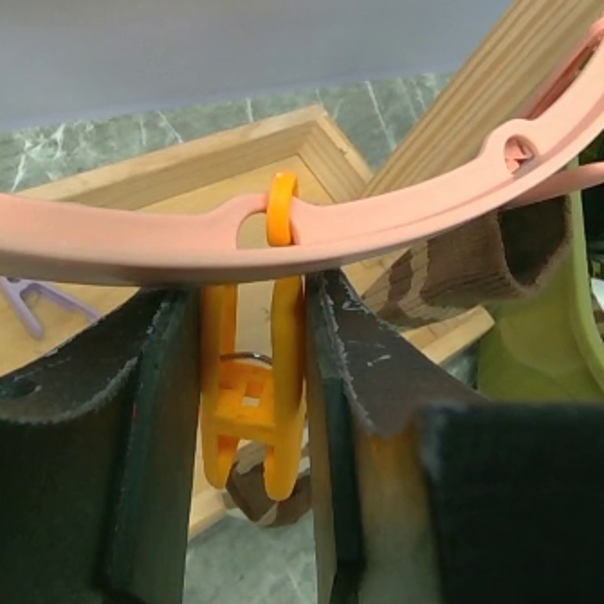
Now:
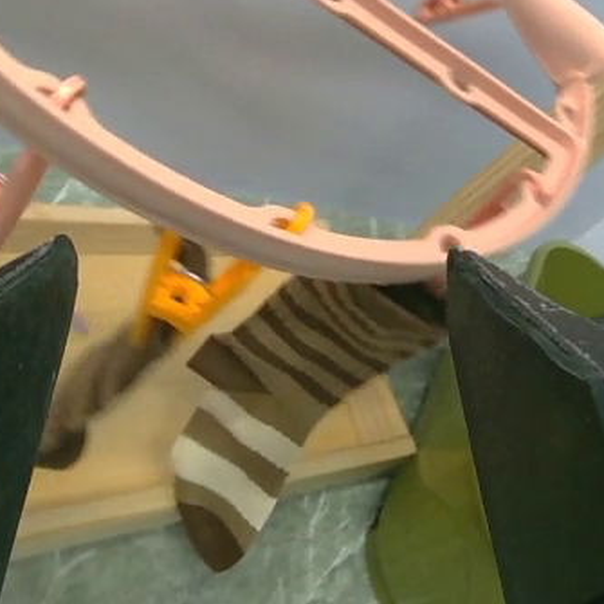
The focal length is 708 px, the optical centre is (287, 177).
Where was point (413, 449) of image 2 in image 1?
[491, 322]
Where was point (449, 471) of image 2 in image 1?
[542, 341]
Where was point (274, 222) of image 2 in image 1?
moved
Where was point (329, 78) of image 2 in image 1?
out of view
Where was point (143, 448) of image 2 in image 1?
hidden
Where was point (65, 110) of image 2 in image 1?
moved
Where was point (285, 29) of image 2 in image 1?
out of view
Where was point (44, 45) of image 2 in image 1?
out of view
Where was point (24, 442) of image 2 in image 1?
on the gripper
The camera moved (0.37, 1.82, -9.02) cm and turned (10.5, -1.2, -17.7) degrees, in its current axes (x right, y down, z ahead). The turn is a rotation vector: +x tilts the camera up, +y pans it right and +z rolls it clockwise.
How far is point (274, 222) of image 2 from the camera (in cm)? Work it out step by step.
In image 1: it moved, so can't triangulate
Depth ≈ 18.0 cm
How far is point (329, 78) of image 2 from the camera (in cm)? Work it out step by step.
In image 1: out of view, so can't triangulate
Depth ≈ 64.8 cm
